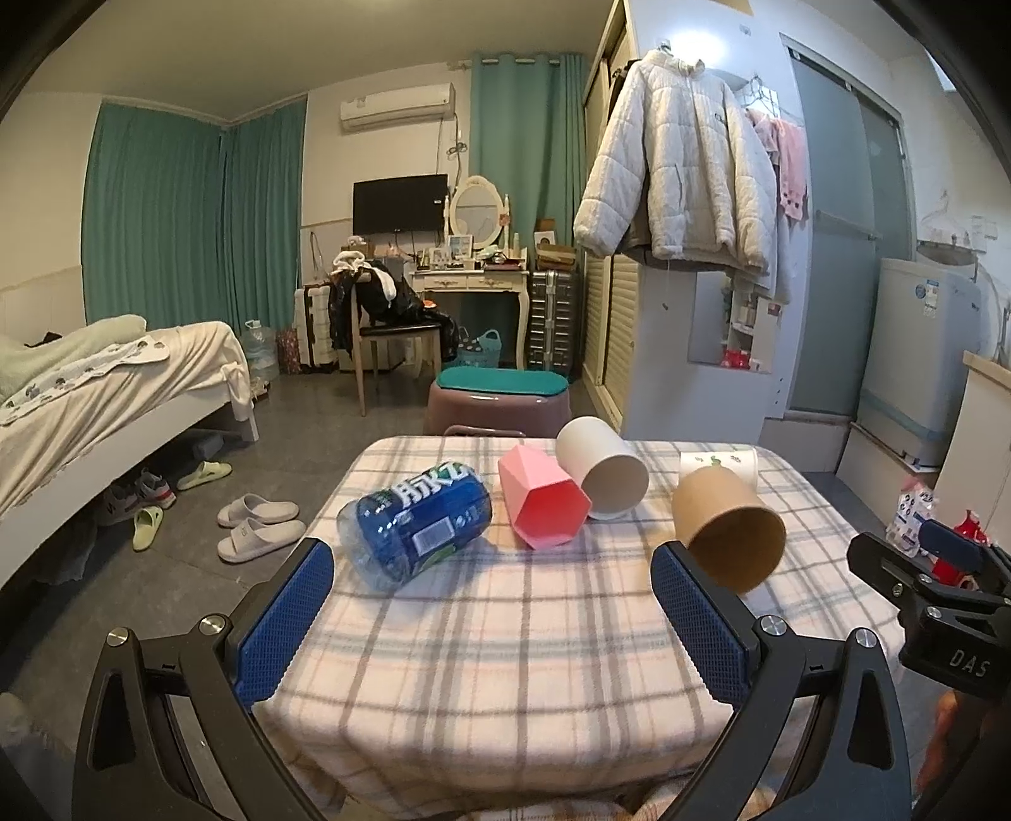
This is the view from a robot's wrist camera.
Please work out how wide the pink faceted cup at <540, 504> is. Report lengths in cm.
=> 5.9cm
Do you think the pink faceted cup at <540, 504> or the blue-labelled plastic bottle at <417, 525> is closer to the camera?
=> The blue-labelled plastic bottle
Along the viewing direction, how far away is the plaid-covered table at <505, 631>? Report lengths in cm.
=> 23.8cm
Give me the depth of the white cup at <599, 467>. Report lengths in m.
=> 0.330m
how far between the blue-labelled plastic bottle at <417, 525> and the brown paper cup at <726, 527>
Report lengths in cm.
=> 26.0cm
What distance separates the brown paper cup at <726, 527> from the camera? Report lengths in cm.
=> 28.9cm
